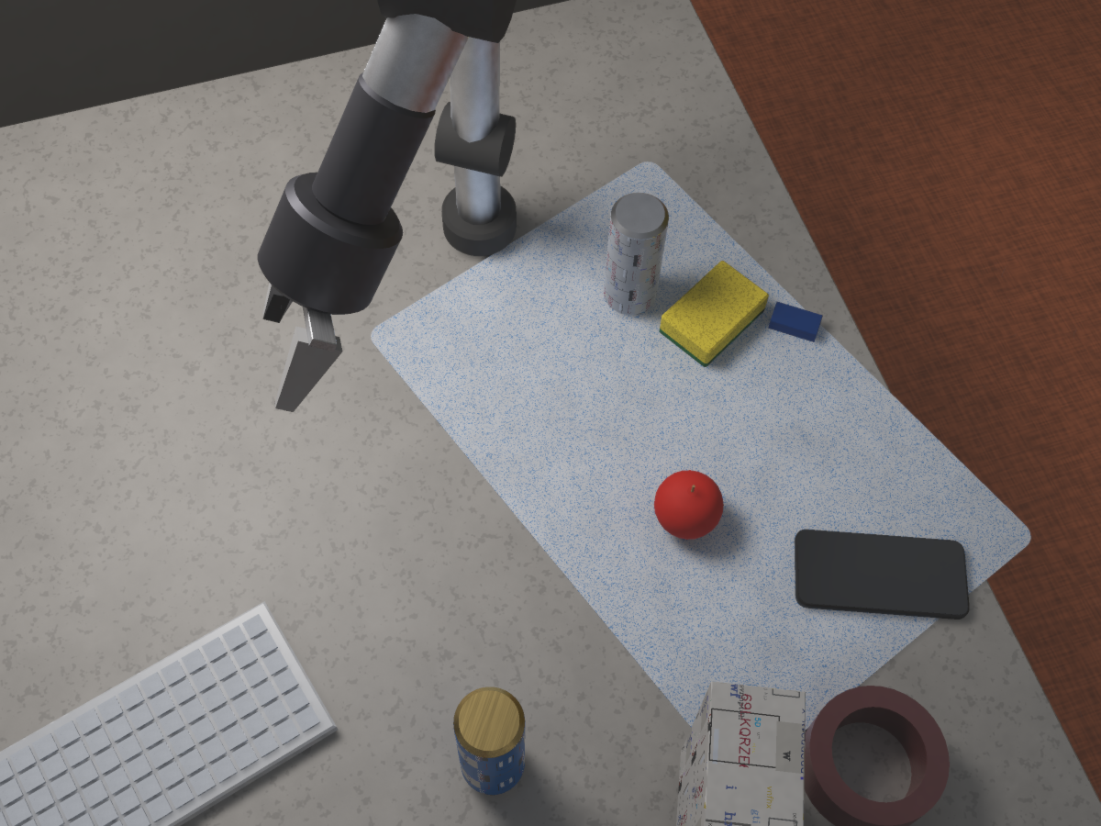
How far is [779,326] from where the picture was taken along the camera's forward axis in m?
1.273

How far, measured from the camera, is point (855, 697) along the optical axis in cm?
105.9

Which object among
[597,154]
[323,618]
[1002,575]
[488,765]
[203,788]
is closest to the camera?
[488,765]

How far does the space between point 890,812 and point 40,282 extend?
3.064ft

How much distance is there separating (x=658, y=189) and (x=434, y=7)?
0.715m

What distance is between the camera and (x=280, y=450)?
121.1 cm

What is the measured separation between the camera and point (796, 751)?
34.79 inches

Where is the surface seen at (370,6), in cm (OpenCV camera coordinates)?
(-19.5, -43.9, 140.5)

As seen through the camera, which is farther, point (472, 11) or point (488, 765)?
point (488, 765)

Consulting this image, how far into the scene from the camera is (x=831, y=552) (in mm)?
1162

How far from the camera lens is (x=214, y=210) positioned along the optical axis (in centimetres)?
134.1

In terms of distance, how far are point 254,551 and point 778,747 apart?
51.4 cm

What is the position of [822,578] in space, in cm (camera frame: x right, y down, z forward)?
(24.1, 14.7, 115.0)

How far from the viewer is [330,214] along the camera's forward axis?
743mm

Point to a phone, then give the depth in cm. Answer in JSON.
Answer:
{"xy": [881, 574], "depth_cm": 115.3}

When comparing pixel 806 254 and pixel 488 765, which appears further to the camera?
pixel 806 254

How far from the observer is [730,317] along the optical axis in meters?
1.254

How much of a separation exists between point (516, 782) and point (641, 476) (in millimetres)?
304
